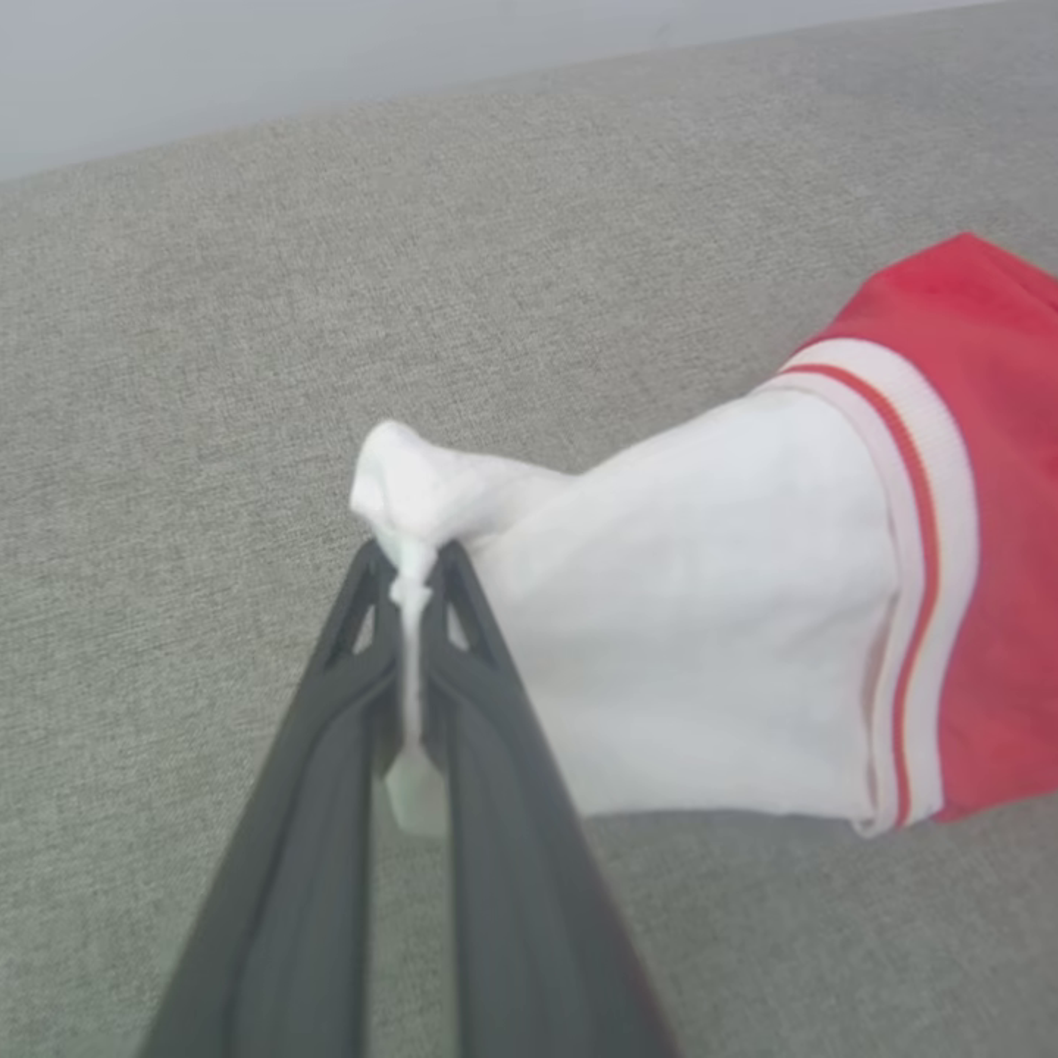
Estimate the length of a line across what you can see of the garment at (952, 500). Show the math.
Physical span: about 11.7 cm
Edges: (901, 824), (993, 247)
Span in the image = sqrt((993 - 901)^2 + (824 - 247)^2) = 584 px
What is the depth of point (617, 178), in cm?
27.8
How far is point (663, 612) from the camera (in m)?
0.108
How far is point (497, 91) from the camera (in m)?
0.319
